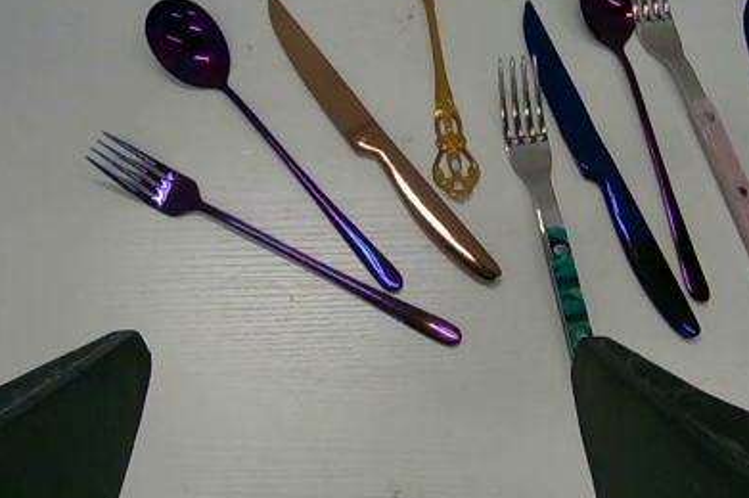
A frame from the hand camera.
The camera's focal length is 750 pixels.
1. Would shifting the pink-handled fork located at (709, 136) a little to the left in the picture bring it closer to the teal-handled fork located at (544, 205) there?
yes
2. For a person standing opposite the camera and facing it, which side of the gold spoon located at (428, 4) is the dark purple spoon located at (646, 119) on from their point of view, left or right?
left
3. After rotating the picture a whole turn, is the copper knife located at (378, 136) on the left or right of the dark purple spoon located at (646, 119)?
left
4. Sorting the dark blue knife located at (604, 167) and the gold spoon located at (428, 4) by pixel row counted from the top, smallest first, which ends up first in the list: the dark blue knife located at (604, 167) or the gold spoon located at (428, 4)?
the gold spoon
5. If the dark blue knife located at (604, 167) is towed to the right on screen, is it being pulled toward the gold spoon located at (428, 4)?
no
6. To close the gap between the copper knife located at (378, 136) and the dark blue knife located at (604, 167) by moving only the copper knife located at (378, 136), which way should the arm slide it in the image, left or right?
right
